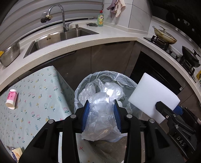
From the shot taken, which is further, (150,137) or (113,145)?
(113,145)

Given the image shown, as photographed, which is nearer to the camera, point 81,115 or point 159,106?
point 81,115

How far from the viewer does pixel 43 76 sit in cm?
28.5

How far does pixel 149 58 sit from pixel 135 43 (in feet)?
0.712

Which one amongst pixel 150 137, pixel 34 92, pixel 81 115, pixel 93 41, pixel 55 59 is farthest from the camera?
pixel 93 41

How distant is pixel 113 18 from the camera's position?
28.22 inches

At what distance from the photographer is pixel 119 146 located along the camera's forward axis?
648 millimetres

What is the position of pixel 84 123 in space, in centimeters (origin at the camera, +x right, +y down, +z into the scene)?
(-1.9, 4.8, 7.7)

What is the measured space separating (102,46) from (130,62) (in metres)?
0.500

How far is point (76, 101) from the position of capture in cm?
21.8

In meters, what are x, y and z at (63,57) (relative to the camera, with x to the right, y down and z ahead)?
(-0.212, -0.133, 0.387)

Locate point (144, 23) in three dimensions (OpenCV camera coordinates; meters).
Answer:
(0.615, -0.817, 0.710)

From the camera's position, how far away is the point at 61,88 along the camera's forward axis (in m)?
0.271

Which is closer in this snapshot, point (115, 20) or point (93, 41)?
point (93, 41)

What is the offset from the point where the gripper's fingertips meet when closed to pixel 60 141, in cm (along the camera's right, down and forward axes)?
(-10.5, 12.3, 0.6)

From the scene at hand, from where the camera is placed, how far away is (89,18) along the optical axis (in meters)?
0.775

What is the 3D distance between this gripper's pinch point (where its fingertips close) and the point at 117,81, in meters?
0.213

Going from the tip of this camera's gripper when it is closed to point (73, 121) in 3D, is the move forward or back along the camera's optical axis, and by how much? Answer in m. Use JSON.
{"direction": "back", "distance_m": 0.063}

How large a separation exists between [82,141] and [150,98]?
193 mm

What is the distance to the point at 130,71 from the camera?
3.065ft

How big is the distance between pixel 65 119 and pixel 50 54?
373 millimetres

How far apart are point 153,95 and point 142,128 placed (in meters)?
0.087

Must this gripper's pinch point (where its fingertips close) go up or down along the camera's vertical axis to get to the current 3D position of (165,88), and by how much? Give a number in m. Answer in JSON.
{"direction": "up", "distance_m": 0.020}

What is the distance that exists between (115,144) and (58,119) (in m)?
0.838

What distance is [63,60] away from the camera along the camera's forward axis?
40.1cm

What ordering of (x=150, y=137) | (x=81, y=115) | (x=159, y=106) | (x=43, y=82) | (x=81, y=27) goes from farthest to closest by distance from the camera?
(x=81, y=27)
(x=43, y=82)
(x=159, y=106)
(x=81, y=115)
(x=150, y=137)

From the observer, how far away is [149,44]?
546 mm
